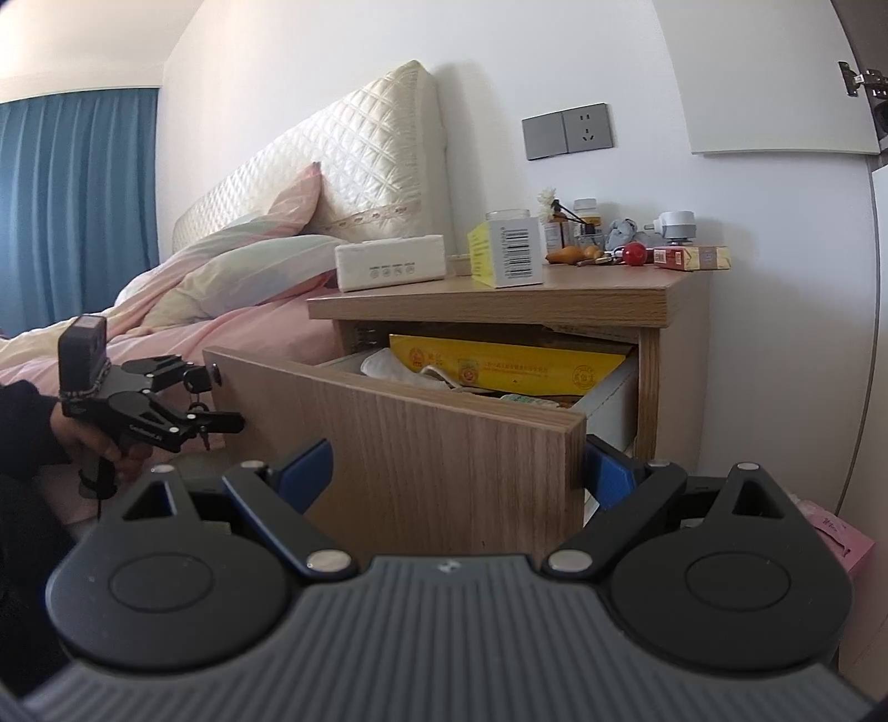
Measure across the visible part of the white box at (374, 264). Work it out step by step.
Actual size ~ 13.7 cm
Edge pixels: (336, 269), (445, 255)
Apparent size = sqrt((445 - 336)**2 + (269 - 255)**2) = 110 px
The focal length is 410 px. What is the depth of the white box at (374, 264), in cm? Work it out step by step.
Depth = focal length * actual size / apparent size = 410 * 13.7 / 110 = 51.1 cm
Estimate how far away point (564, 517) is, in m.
0.11
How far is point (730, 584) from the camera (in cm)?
4.3
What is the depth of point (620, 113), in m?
0.60
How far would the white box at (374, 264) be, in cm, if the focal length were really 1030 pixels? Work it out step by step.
Depth = focal length * actual size / apparent size = 1030 * 13.7 / 110 = 128.3 cm
